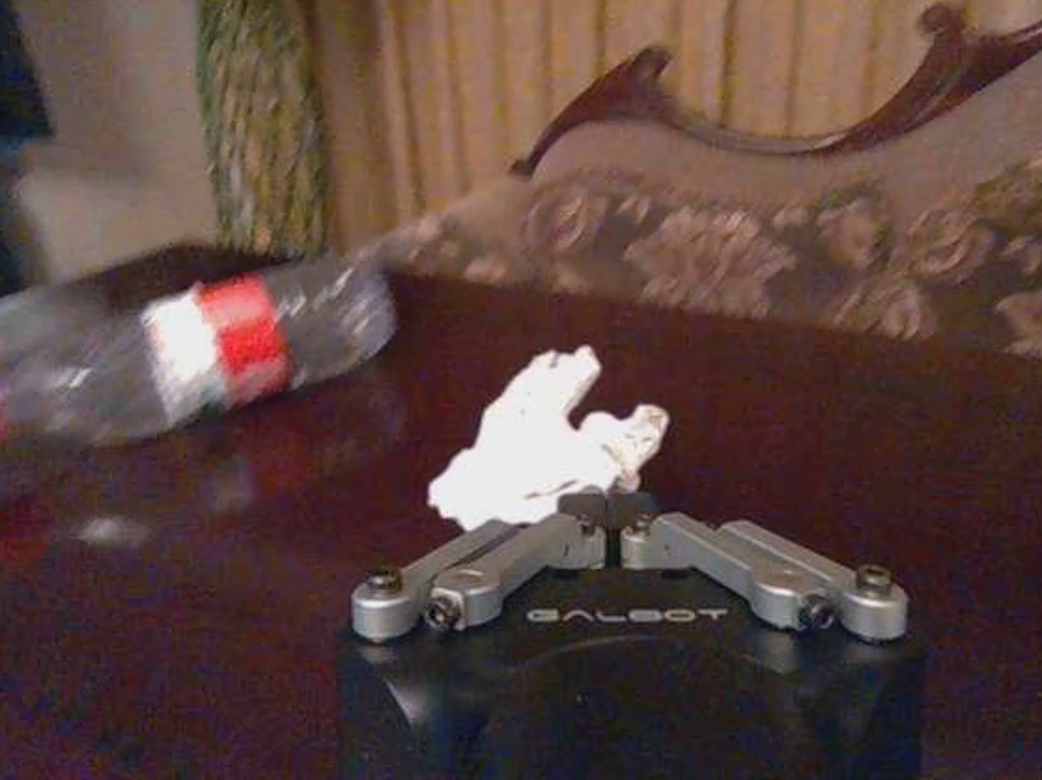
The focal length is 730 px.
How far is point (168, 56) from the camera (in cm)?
250.2
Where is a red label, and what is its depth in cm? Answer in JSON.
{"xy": [253, 355], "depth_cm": 36.5}
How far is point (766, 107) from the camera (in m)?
2.033
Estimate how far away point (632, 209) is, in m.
1.440
